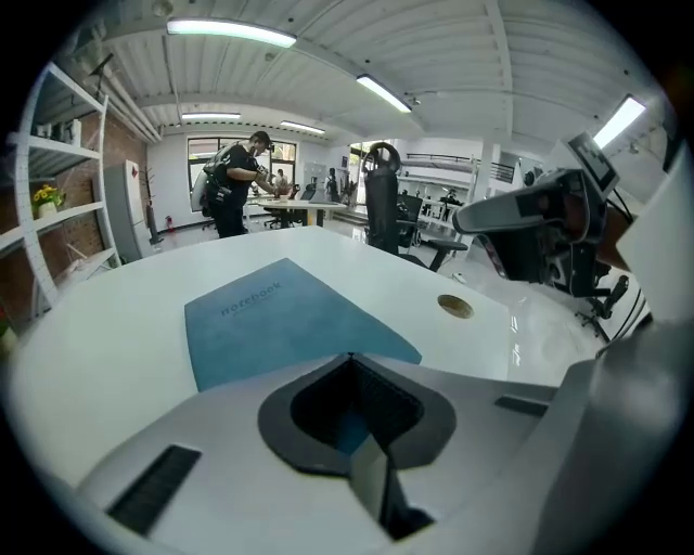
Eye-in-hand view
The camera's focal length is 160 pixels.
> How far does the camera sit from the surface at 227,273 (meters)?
0.237 meters
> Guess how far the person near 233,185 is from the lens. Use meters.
1.273 meters
